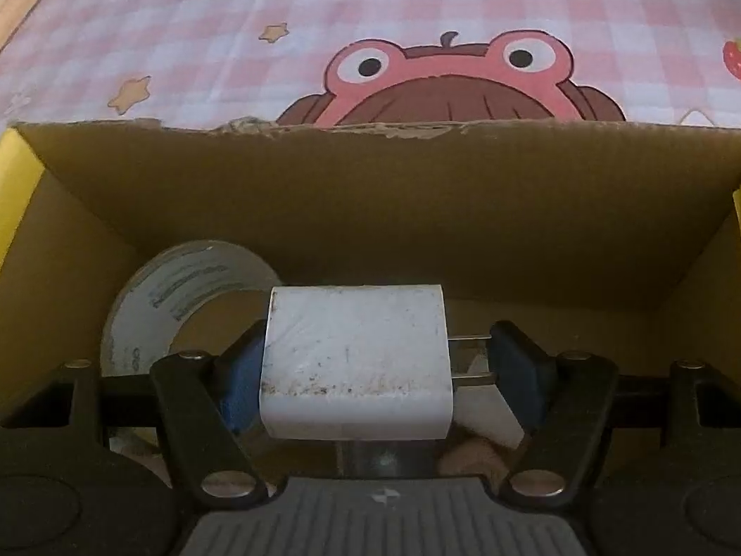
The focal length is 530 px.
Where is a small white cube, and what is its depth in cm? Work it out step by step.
Position in the image: (355, 361)
Edges: (263, 363), (449, 363)
Span in the image = 449 - 263 = 186 px
Actual span ~ 4.3 cm
Distance = focal length * actual span / span in the image = 530 * 4.3 / 186 = 12.3 cm
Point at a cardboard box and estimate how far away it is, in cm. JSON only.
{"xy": [647, 247], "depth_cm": 14.5}
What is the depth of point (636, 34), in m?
0.28
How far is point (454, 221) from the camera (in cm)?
15.3
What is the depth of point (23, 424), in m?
0.06
